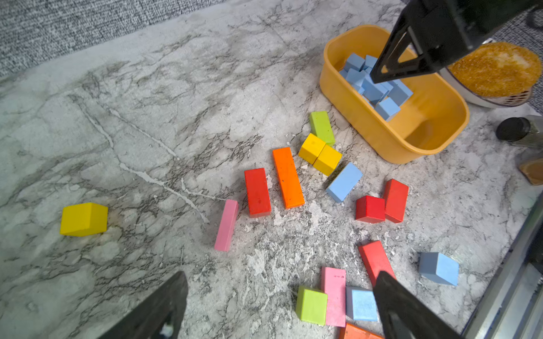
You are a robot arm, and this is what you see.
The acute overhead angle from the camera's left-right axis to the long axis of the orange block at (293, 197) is 77 deg.
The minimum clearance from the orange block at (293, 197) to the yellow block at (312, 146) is 0.6 inches.
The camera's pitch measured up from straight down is 22 deg.
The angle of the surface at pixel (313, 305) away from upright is 89 deg.
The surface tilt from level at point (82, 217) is 3 deg.
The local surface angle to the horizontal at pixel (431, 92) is 83 deg.
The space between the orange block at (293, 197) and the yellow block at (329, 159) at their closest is 1.3 inches.
